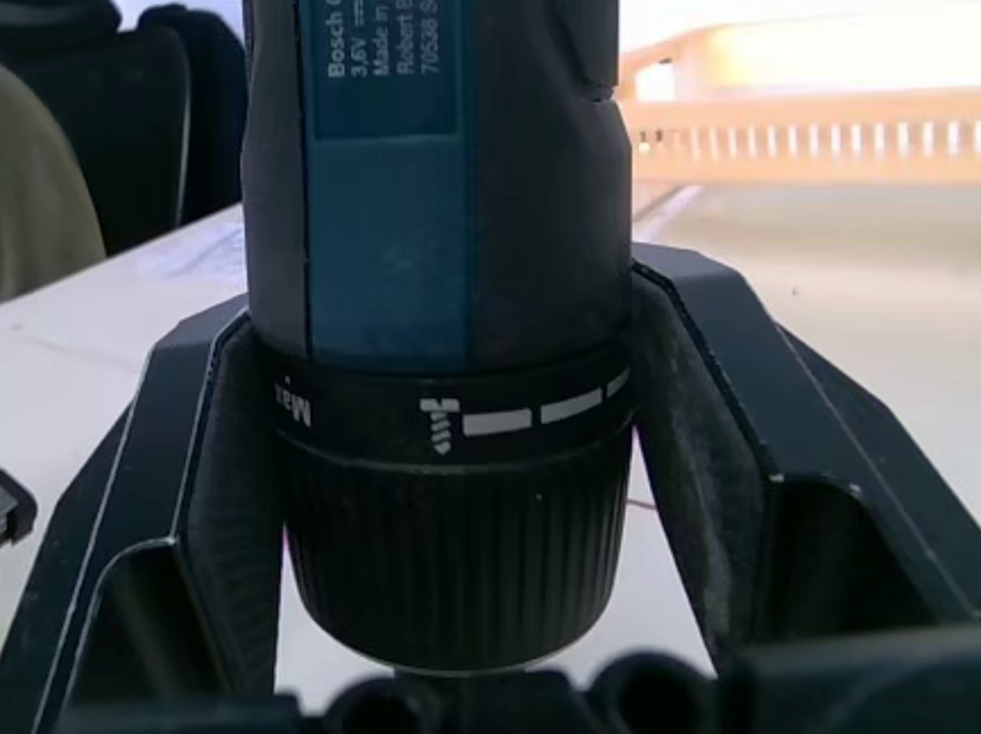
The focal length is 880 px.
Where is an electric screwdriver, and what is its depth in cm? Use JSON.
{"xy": [438, 177], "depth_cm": 7.2}
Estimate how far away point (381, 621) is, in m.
0.086
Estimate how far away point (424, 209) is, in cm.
7.3
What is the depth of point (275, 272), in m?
0.081
